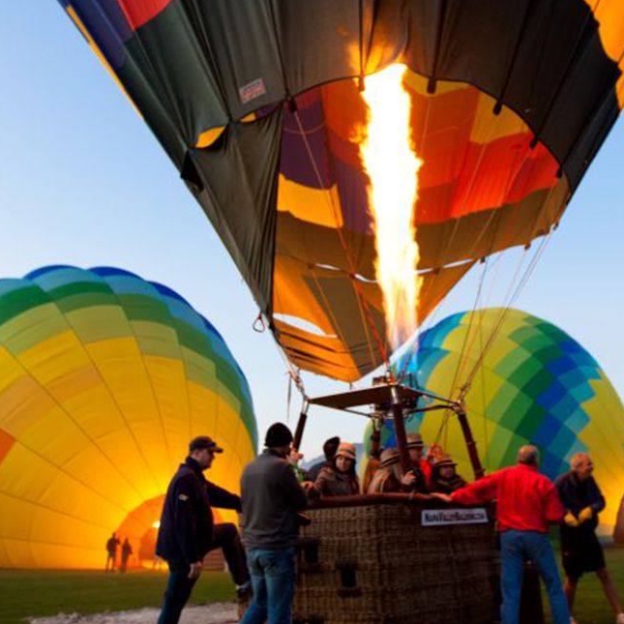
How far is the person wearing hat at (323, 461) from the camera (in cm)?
599.2
